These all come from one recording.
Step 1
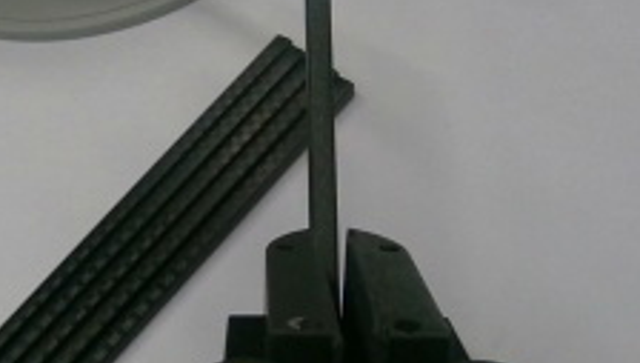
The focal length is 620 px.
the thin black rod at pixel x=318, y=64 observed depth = 5.0 inches
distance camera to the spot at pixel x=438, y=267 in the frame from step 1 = 6.3 inches
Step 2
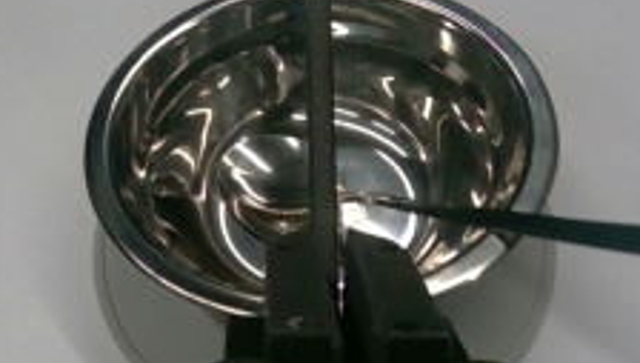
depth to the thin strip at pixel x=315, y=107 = 4.8 inches
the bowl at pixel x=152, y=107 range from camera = 8.2 inches
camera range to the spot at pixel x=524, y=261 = 8.2 inches
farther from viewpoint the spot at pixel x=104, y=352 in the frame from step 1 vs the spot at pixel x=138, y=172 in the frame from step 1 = the spot at pixel x=138, y=172 in the frame from step 1
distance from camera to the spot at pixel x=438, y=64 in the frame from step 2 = 8.7 inches
